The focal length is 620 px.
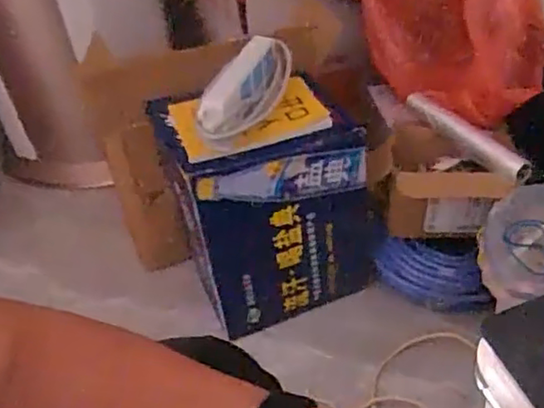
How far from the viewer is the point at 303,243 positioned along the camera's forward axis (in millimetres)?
929

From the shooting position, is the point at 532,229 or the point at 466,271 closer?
the point at 532,229

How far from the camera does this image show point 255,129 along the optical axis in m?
0.852

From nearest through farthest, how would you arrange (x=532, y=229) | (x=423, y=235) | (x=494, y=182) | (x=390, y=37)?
1. (x=532, y=229)
2. (x=494, y=182)
3. (x=423, y=235)
4. (x=390, y=37)

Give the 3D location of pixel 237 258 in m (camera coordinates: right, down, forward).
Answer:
(-0.045, 0.081, 0.930)

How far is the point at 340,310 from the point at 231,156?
0.340 metres

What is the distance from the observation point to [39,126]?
4.585ft

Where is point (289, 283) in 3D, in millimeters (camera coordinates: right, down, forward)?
(32, 124, 965)

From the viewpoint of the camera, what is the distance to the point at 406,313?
0.981 m

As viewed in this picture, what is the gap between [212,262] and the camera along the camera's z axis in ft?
3.058

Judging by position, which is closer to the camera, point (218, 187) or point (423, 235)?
point (218, 187)

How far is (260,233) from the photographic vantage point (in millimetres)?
908

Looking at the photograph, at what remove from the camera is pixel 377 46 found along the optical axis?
1171 millimetres

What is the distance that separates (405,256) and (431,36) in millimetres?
411

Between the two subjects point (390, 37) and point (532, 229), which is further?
point (390, 37)

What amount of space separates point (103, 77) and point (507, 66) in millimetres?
639

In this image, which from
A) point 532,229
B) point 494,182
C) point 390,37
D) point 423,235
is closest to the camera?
point 532,229

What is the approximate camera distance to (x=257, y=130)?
0.852 meters

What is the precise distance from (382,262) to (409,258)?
4.3 centimetres

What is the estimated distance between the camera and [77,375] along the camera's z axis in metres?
0.330

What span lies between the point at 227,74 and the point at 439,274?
0.434m

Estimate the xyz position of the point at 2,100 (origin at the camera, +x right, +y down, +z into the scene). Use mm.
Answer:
(-524, -204, 1376)

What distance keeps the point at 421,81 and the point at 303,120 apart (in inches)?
13.53
